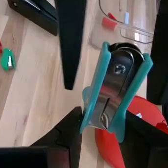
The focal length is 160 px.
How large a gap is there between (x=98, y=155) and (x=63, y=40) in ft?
0.89

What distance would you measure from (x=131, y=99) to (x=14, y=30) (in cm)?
32.4

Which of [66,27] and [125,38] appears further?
[125,38]

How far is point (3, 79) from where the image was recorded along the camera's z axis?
292mm

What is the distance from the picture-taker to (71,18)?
61mm

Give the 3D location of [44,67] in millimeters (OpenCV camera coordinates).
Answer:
(-79, -32, 319)

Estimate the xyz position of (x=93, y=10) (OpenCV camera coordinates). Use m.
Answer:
(0.023, -0.183, 0.398)

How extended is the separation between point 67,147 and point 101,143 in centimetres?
23.6

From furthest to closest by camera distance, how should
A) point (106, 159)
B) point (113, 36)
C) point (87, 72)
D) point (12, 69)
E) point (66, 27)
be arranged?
1. point (113, 36)
2. point (87, 72)
3. point (12, 69)
4. point (106, 159)
5. point (66, 27)

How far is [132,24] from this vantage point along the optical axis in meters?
0.41

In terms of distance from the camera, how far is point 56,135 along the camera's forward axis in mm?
67

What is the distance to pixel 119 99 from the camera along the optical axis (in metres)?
0.08

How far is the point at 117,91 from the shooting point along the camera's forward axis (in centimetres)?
8.0

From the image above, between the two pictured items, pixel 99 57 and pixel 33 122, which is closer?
pixel 99 57

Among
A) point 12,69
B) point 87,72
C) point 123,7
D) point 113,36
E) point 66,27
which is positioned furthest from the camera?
point 123,7

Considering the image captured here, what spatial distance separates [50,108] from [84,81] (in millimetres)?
89

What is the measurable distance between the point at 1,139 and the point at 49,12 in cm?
26.1

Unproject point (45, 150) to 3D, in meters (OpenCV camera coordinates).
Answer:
(-0.009, 0.015, 0.035)

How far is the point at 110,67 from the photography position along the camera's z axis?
7.2cm

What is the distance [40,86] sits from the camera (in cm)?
30.5

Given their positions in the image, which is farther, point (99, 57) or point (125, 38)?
point (125, 38)

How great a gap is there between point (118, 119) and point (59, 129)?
3.5 cm

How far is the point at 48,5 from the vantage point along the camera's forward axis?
33.6 centimetres
